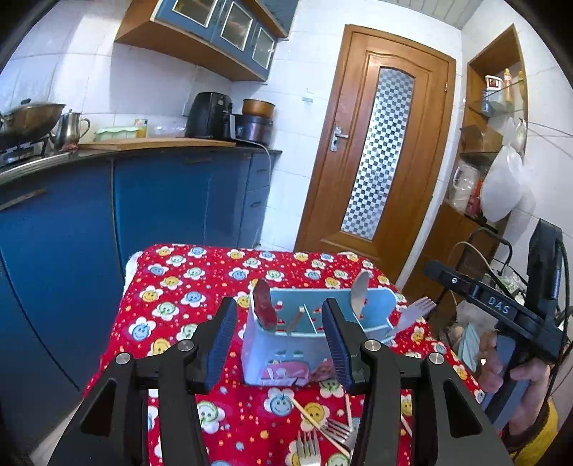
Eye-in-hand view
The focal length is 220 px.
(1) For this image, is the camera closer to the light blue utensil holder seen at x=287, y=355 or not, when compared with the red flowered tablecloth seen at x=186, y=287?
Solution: Yes
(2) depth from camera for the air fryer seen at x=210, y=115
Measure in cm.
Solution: 97.6 cm
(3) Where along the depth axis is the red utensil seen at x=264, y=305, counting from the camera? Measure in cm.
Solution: 15.6 cm
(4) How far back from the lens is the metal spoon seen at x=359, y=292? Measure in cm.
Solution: 24.9 cm
